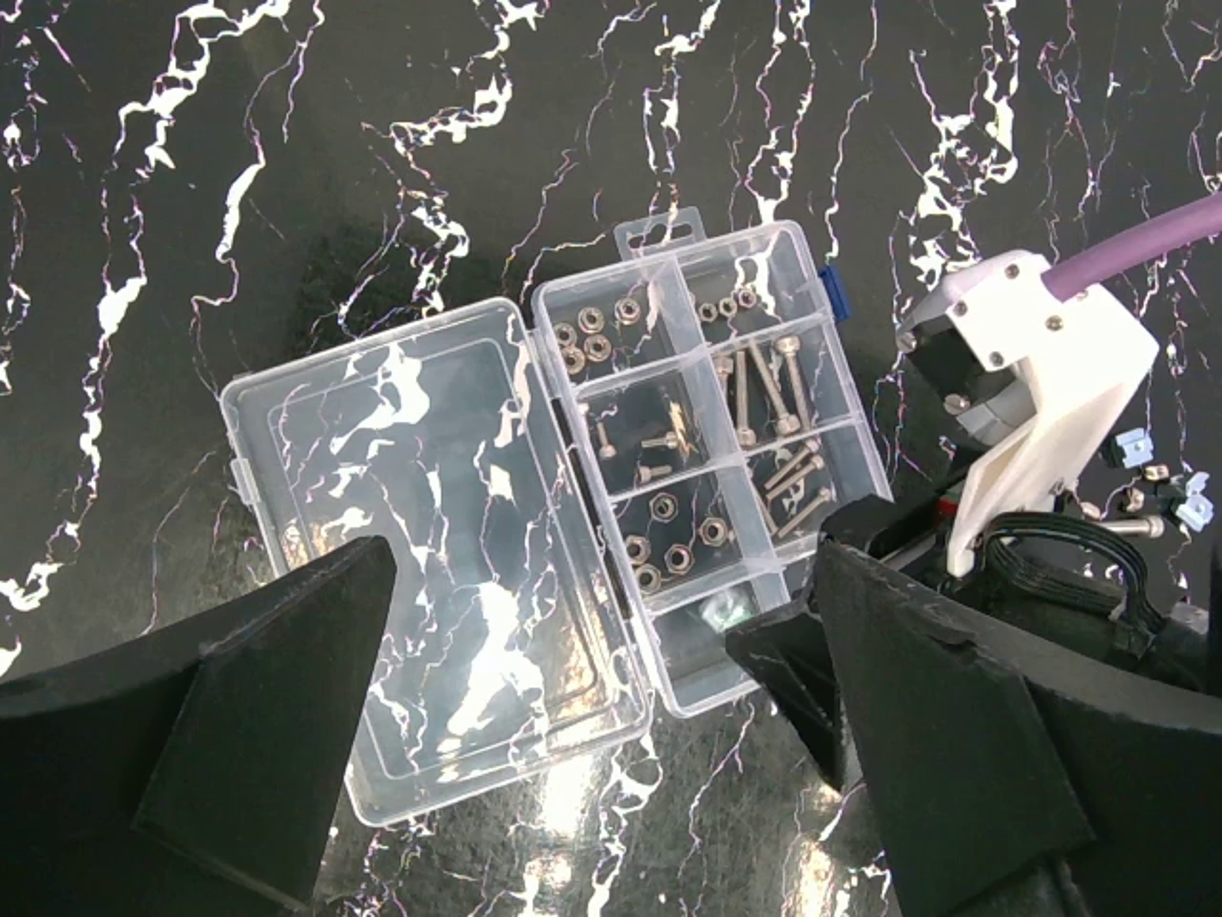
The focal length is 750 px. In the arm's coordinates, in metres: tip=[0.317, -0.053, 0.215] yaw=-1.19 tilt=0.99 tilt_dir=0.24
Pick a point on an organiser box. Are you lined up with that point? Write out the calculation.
Organiser box: pixel (657, 235)
Where the gripper would land if it went straight down: (514, 551)
Offset right in the image ≈ 0.067 m
Offset up in the image ≈ 0.159 m
Image right, in the arm's axes = (cos(yaw), sin(yaw)) = (cos(-1.19), sin(-1.19)) = (0.372, -0.928)
Image up, in the arm's axes = (-sin(yaw), cos(yaw)) = (0.928, 0.372)
Move = offset right × image right + offset up × image up = 0.067 × (0.372, -0.928) + 0.159 × (0.928, 0.372) = (0.172, -0.003) m
New position = tip + move = (0.317, -0.053) + (0.172, -0.003) = (0.489, -0.056) m
Distance to move = √(0.172² + (-0.003)²) = 0.172 m
Lined up (within 0.02 m)? 0.172 ≥ 0.02, so no
